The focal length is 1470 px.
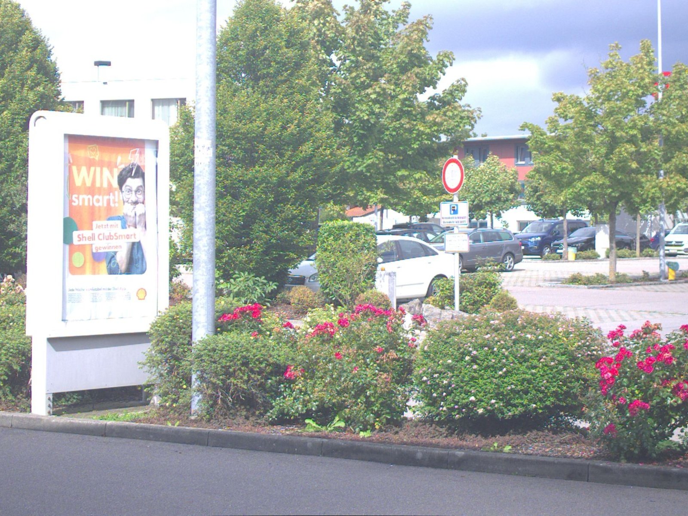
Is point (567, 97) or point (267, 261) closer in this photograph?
point (267, 261)

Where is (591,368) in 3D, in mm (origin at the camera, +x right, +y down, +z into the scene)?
(1740, 771, 10387)

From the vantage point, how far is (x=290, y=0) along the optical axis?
2753cm

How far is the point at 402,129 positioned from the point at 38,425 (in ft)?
63.9

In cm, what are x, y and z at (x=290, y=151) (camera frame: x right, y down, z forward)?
(-96, -191, 2653)

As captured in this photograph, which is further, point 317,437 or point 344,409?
point 344,409

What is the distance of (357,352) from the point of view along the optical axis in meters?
11.3

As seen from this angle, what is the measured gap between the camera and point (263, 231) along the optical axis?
26768mm

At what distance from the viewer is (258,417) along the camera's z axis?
1170 centimetres

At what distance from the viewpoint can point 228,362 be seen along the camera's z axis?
1151cm

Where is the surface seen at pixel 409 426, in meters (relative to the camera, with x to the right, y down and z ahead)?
(0.48, 1.23, 10.87)

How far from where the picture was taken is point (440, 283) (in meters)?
30.2

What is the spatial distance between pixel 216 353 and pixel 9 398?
2981 mm

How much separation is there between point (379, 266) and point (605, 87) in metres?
15.0

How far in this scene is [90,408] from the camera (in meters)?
13.9

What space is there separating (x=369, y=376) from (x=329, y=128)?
55.0 feet

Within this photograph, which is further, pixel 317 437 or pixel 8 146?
pixel 8 146

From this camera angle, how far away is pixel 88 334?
13.2 metres

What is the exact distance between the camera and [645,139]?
38638 millimetres

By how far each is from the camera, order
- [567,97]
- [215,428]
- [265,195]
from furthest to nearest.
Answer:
[567,97] → [265,195] → [215,428]

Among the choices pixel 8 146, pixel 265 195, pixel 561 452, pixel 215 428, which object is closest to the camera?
pixel 561 452

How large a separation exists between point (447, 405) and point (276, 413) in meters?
1.76

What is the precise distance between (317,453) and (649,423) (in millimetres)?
2420
